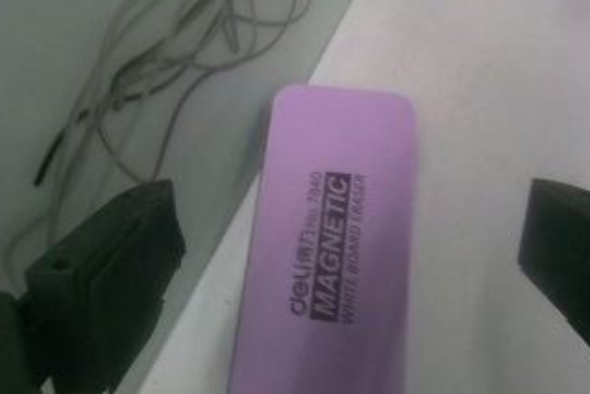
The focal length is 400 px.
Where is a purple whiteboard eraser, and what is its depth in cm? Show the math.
Position in the image: (324, 307)
Opposite edges: (252, 238), (407, 246)
Apparent size = sqrt((407 - 252)^2 + (246 - 238)^2) = 155 px
Actual size ≈ 4.9 cm
Depth = focal length * actual size / apparent size = 400 * 4.9 / 155 = 12.6 cm
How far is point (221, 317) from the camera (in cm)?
14.6
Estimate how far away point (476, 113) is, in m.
0.170
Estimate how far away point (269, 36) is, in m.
0.145
